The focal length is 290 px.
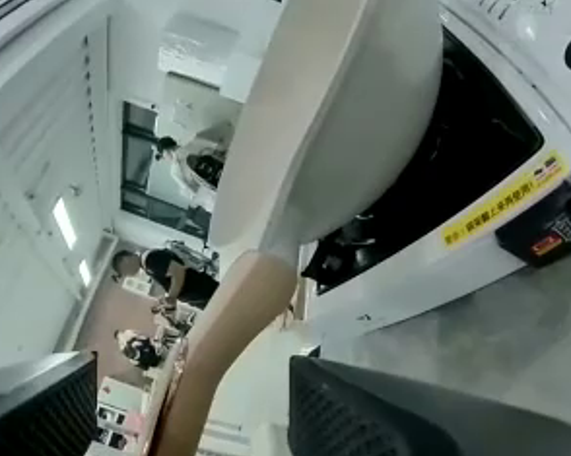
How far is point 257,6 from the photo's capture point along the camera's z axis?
2.103m

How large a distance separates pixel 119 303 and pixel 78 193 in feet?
9.505

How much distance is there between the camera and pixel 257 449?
1.368 meters

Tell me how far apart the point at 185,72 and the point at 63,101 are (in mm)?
1344

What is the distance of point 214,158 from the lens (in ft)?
9.652

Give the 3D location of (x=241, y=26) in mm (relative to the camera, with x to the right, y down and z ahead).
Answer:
(-285, -1776, 2268)

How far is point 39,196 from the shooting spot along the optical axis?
2.440 meters

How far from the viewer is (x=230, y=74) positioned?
89.47 inches

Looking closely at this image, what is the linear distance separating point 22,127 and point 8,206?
766 millimetres

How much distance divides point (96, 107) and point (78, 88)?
52.9 cm

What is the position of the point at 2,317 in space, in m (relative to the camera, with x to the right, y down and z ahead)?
(-3.138, 1.112, 2.258)

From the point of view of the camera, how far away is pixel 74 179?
3.275 metres

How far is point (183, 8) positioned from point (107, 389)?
6005 millimetres

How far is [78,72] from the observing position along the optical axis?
91.30 inches

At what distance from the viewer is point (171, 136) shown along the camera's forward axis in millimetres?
2952

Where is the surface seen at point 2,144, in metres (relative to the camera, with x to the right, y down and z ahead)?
(-2.161, -0.678, 1.537)

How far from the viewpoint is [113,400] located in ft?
14.195

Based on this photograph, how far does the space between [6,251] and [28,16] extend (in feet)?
7.376
